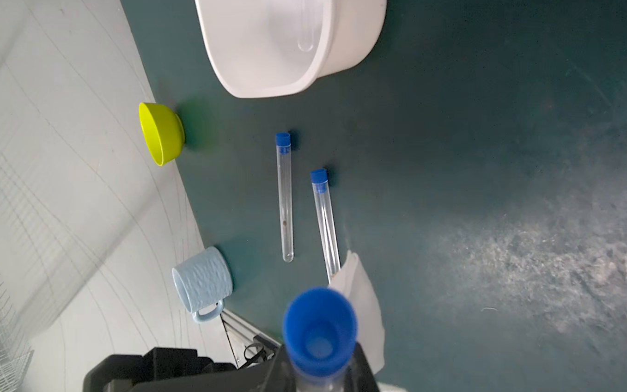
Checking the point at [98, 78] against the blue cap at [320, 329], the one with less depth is the blue cap at [320, 329].
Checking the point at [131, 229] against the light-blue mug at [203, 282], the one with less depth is the light-blue mug at [203, 282].
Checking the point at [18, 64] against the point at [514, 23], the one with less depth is the point at [514, 23].
